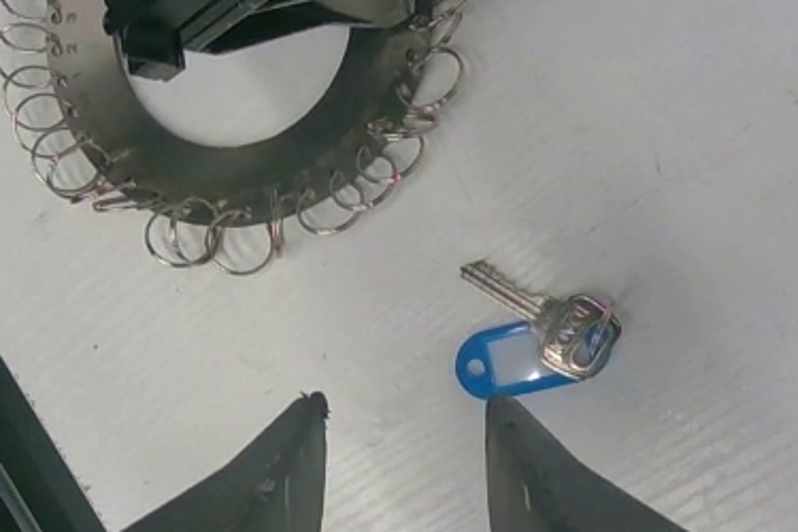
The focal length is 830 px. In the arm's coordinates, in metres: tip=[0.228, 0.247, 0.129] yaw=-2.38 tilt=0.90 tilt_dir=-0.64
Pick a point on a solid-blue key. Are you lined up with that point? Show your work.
Solid-blue key: at (537, 341)
Going straight down, the gripper lands at: (484, 373)
Offset right in the picture ≈ 0.016 m
Offset up in the picture ≈ 0.010 m
Picture right, in the arm's axes = (cos(yaw), sin(yaw)) = (cos(-2.38), sin(-2.38)) = (-0.724, -0.690)
Picture up, in the arm's axes = (-sin(yaw), cos(yaw)) = (0.690, -0.724)
Move = offset right * picture right + offset up * picture up = 0.016 * (-0.724, -0.690) + 0.010 * (0.690, -0.724) = (-0.005, -0.018) m
Goal = tip + move = (0.228, 0.247) + (-0.005, -0.018) = (0.223, 0.229) m
Distance to move = sqrt((-0.005)^2 + (-0.018)^2) = 0.019 m
Lined up (within 0.02 m)? 0.019 < 0.02, so yes
